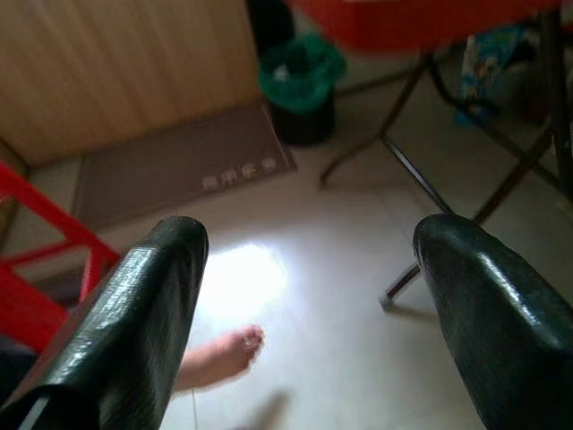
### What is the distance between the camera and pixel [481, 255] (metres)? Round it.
0.07 metres

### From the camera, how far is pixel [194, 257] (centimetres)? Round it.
9 centimetres

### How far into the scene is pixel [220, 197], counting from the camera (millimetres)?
1042 millimetres

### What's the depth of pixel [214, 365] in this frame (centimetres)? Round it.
59 centimetres

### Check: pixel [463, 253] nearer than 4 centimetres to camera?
no

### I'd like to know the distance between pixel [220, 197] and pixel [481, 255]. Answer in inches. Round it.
39 inches

